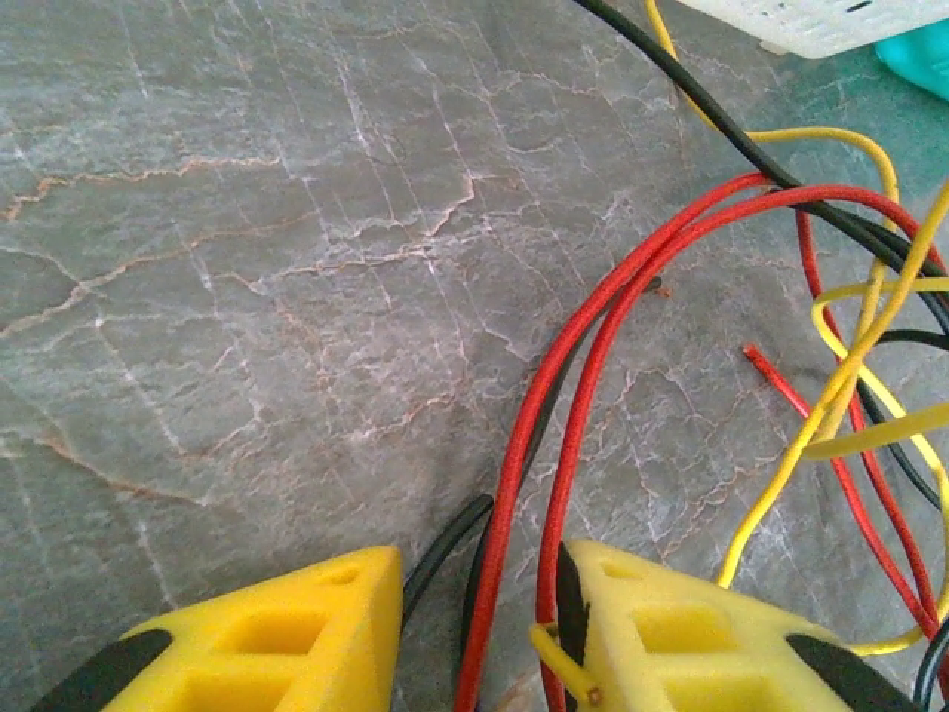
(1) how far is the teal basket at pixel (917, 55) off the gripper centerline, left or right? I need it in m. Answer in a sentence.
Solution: Relative to the jaws, the side-to-side position of the teal basket at pixel (917, 55) is 0.20 m right.
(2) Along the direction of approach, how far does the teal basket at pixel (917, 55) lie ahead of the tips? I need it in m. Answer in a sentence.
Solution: The approach-axis offset between the TCP and the teal basket at pixel (917, 55) is 0.23 m.
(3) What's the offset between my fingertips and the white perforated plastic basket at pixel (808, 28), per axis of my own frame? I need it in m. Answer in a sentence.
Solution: Using the gripper's own axes, the move from the fingertips to the white perforated plastic basket at pixel (808, 28) is 0.11 m right, 0.09 m up and 0.15 m forward.
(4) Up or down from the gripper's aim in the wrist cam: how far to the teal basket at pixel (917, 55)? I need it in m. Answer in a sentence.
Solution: In the gripper's own frame, the teal basket at pixel (917, 55)'s up/down displacement from the approach line is 0.08 m up.
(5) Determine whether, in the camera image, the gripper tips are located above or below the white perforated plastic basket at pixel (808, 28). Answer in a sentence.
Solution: The gripper tips appear below the white perforated plastic basket at pixel (808, 28) in the camera image.
